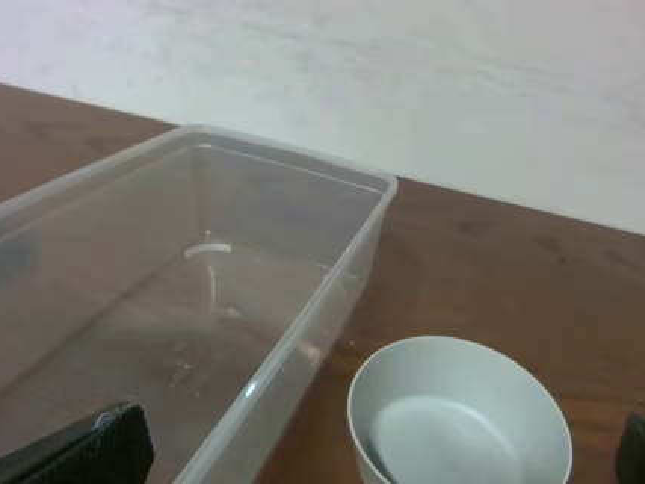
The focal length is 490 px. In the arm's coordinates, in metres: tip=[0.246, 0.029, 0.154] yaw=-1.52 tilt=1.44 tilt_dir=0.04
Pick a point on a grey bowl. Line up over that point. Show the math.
Grey bowl: at (456, 439)
Going straight down, the gripper lands: below the image
Error right in the image ≈ 0.065 m
Error up in the image ≈ 0.140 m
Image right, in the arm's axes = (cos(yaw), sin(yaw)) = (cos(-1.52), sin(-1.52)) = (0.051, -0.999)
Image up, in the arm's axes = (-sin(yaw), cos(yaw)) = (0.999, 0.051)
Move = error right · image right + error up · image up = 0.065 · (0.051, -0.999) + 0.140 · (0.999, 0.051) = (0.143, -0.058) m
Goal = tip + move = (0.246, 0.029) + (0.143, -0.058) = (0.389, -0.029) m
Distance to move = √(0.143² + (-0.058)²) = 0.154 m
Lined up already (within 0.02 m)? 0.154 ≥ 0.02, so no
